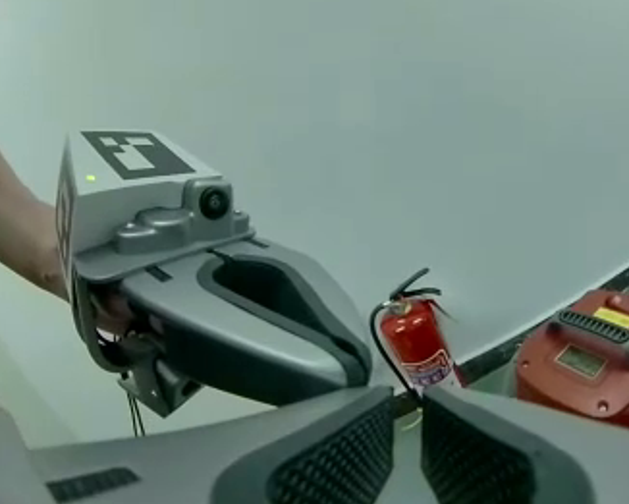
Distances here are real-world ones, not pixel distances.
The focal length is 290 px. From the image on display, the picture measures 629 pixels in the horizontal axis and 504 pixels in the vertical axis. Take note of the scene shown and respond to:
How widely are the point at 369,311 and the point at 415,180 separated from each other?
34.1cm

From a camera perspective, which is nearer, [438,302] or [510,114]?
[510,114]

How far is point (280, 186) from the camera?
636 millimetres

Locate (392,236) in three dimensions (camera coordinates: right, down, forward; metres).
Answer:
(0.177, -0.036, 0.650)

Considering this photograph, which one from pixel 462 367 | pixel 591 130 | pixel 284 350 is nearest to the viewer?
pixel 284 350

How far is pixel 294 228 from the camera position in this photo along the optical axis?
66.3cm

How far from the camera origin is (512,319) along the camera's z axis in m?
0.702

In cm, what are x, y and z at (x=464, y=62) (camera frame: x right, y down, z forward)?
(30.5, -42.4, 50.9)

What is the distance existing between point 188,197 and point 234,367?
3.77 inches

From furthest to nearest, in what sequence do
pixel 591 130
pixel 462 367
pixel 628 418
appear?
pixel 462 367 → pixel 591 130 → pixel 628 418

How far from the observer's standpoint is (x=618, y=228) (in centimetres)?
57.5

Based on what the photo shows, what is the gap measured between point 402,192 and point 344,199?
13.0 cm

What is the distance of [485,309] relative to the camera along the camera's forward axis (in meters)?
0.696

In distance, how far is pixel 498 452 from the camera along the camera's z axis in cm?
6.1

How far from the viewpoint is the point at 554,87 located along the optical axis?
1.602ft

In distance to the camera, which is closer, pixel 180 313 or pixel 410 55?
pixel 180 313

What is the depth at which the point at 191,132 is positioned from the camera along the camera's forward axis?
0.616 meters

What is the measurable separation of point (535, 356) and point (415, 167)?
451 millimetres

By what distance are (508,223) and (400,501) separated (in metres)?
0.780

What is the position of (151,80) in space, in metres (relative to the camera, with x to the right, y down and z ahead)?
(-0.381, -0.368, 0.588)

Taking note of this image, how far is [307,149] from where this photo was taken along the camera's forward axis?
607mm

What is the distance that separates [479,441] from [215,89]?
0.703 m
